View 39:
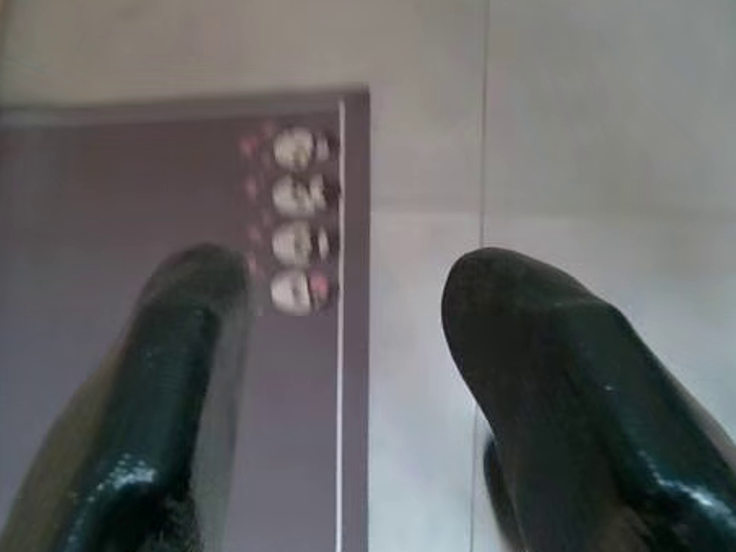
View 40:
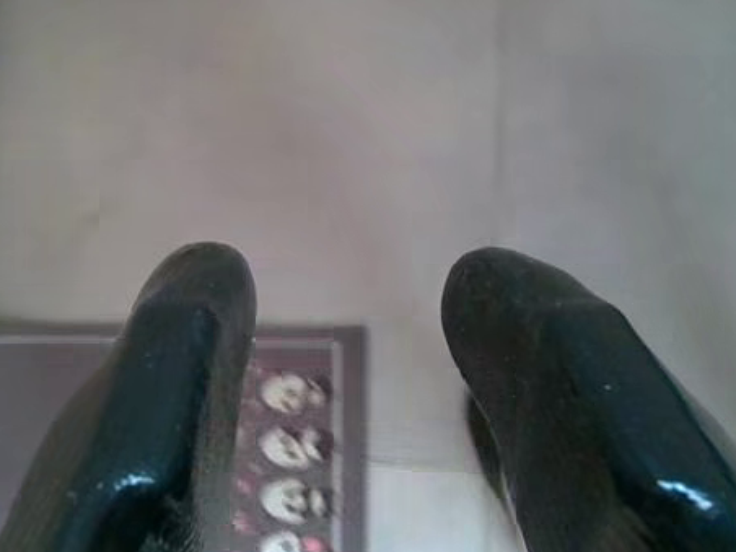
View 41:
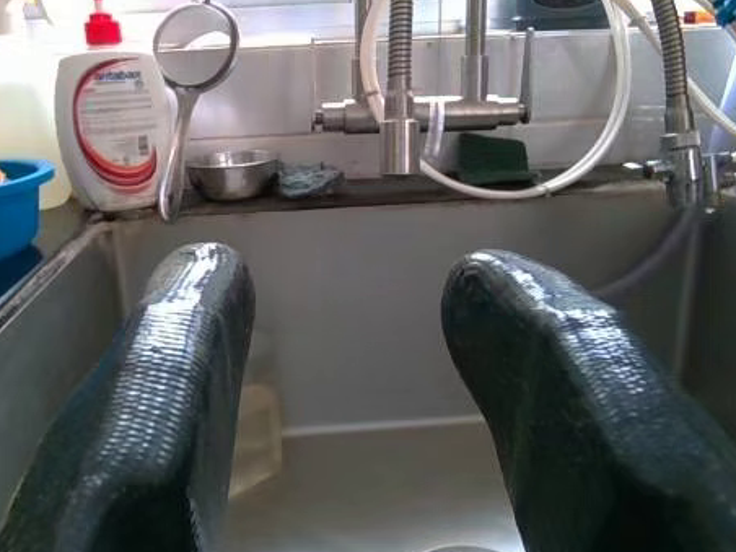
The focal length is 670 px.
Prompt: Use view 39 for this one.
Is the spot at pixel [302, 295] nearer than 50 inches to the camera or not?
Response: Yes

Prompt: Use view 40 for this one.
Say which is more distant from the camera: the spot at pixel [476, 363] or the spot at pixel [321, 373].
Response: The spot at pixel [321, 373]

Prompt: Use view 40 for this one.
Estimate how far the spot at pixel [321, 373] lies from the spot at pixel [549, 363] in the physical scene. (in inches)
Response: 21.9 inches

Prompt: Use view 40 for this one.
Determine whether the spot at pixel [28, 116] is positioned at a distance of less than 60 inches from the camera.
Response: Yes

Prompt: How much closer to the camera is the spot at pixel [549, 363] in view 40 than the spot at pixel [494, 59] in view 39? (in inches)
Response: 23.8 inches

